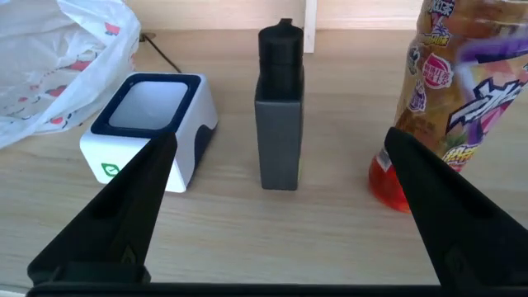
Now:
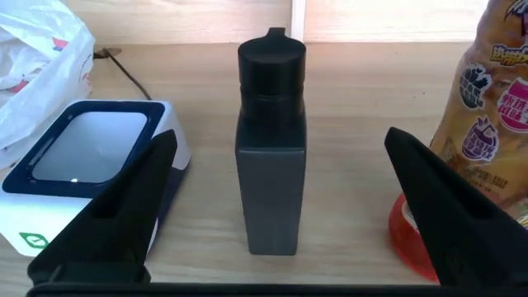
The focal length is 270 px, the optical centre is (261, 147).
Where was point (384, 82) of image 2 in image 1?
[384, 65]
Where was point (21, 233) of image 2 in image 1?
[102, 164]
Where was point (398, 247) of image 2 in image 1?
[373, 186]
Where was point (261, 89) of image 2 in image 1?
[272, 60]
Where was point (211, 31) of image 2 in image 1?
[234, 18]
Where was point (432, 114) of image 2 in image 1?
hidden
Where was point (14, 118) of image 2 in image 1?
[83, 87]
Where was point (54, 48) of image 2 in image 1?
[105, 32]
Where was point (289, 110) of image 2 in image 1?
[291, 74]
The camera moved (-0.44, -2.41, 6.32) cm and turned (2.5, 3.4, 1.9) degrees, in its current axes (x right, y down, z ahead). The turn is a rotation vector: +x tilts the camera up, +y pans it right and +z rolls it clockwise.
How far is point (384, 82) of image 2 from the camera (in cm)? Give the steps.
In image 1: (384, 65)
Lens distortion: small
Corrected for the turn = (384, 65) rotated by (-2.5, -3.4, -1.9) degrees = (361, 76)
Disparity in x = 361 - 384 = -23 px
Pixels from centre = 361 - 261 = 100 px
Depth = (focal length * move right - pixels from centre * move ahead) / disparity = (270 * (-0.44) - 100 * 6.32) / (-23) = (-118.8 - 632) / (-23) = -750.8 / (-23) = 32.6 cm
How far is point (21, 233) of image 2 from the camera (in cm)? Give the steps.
In image 1: (102, 164)
Lens distortion: small
Corrected for the turn = (102, 164) rotated by (-2.5, -3.4, -1.9) degrees = (80, 183)
Disparity in x = 80 - 21 = 59 px
Pixels from centre = 80 - 261 = -181 px
Depth = (focal length * move right - pixels from centre * move ahead) / disparity = (270 * (-0.44) - (-181) * 6.32) / 59 = (-118.8 - (-1143.92)) / 59 = 1025.12 / 59 = 17.4 cm
